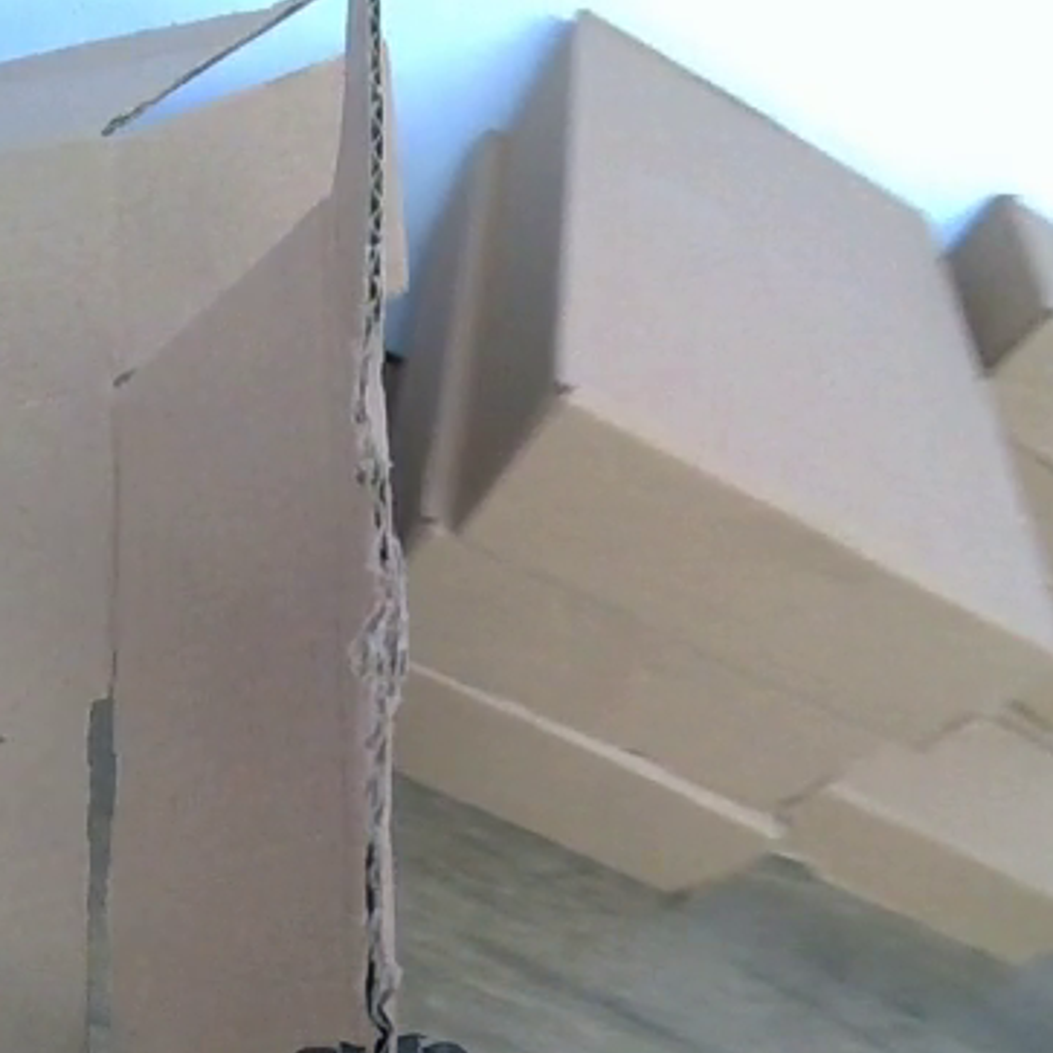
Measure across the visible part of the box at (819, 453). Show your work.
Actual size ≈ 26.6 cm
Opposite edges: (452, 230), (1049, 594)
Size in pixels = √((1049 - 452)² + (594 - 230)²) = 699 px
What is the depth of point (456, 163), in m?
0.532
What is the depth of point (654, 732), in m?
0.403
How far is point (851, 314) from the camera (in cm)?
40.4
